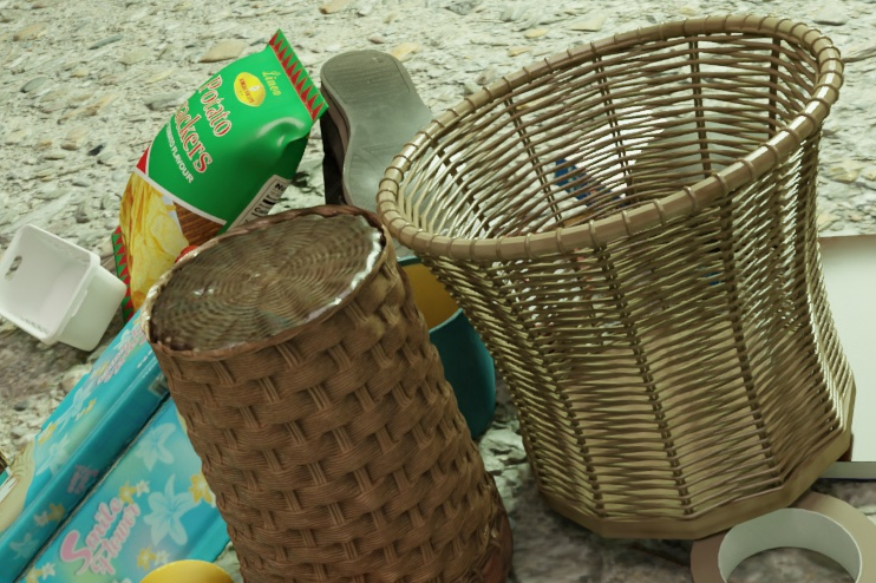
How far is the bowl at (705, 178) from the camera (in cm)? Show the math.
Edge pixels: (623, 190), (812, 180)
Physical span ≈ 12.7 cm
Apparent span = √((812 - 623)² + (190 - 180)²) = 189 px
Focal length ≈ 1080 px
Distance from the camera = focal length × physical span / apparent span = 1080 × 12.7 / 189 = 72.6 cm
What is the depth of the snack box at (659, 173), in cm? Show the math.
Edge pixels: (560, 222), (741, 142)
Physical span ≈ 14.2 cm
Apparent span = √((741 - 560)² + (222 - 142)²) = 198 px
Distance from the camera = focal length × physical span / apparent span = 1080 × 14.2 / 198 = 77.5 cm
